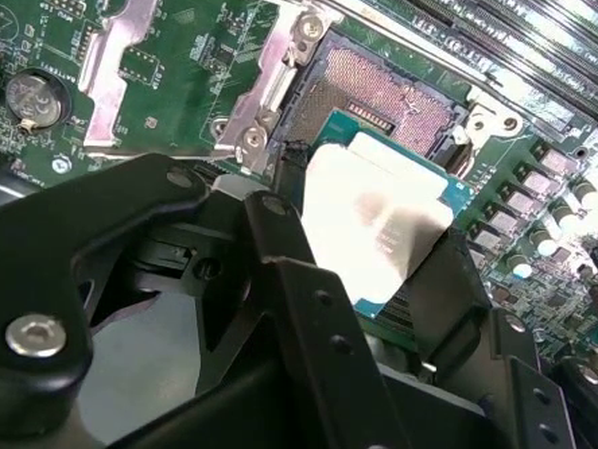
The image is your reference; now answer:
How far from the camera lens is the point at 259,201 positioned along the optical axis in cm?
11.5

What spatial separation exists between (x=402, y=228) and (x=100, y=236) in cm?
9.2

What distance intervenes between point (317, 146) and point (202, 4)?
3.12 inches

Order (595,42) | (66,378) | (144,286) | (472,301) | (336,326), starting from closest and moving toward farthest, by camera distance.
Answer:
(66,378)
(336,326)
(144,286)
(472,301)
(595,42)

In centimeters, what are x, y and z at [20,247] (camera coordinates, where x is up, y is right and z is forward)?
(-0.3, -3.8, 7.5)

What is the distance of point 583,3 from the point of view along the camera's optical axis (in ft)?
0.57

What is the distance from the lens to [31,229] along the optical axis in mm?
80

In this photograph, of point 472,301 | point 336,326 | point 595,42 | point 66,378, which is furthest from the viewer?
point 595,42

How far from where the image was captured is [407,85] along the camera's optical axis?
0.19m

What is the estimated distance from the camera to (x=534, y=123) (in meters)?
0.20

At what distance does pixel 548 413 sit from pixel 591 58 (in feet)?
0.47

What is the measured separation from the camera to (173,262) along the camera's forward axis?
10.7 cm

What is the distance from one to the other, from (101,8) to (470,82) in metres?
0.13

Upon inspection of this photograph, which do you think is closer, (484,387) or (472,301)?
(484,387)

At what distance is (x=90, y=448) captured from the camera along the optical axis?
65mm

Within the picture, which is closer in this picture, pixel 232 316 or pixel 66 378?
pixel 66 378

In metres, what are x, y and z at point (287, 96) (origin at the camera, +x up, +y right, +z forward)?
(0.046, -0.004, 0.196)

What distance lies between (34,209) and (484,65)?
0.517ft

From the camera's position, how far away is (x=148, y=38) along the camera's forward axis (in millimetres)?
194

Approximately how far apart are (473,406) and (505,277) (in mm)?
155

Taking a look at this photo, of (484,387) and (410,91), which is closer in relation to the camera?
(484,387)

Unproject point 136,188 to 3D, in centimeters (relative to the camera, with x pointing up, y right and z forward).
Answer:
(0.7, -3.0, 9.9)

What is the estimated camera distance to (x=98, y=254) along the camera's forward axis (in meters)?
0.09
